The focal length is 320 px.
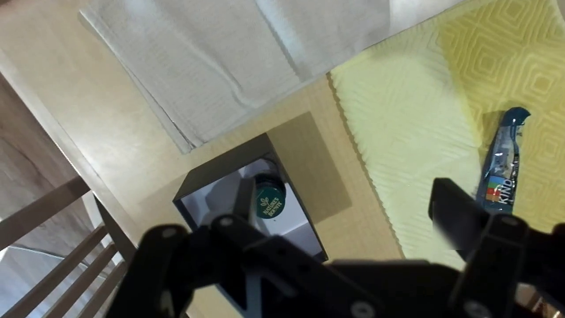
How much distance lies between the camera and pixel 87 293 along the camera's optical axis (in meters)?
0.618

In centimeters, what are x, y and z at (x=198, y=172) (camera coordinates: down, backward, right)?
(1.5, -41.3, -10.9)

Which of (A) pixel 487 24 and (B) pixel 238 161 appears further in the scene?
(A) pixel 487 24

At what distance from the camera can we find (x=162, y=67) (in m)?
0.403

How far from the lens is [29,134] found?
3.697 ft

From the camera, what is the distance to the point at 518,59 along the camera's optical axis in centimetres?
45.5

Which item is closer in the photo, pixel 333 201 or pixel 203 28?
pixel 203 28

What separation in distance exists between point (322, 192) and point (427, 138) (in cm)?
17.0

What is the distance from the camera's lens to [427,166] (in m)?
0.477

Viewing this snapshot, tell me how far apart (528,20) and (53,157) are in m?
1.372

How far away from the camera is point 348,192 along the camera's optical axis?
484mm

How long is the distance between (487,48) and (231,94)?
1.168 feet

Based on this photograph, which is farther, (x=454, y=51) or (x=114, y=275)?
(x=114, y=275)

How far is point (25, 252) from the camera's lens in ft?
4.093

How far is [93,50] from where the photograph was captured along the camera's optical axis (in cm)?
39.3

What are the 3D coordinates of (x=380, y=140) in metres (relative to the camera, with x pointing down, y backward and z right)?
(-0.028, -0.460, 0.136)
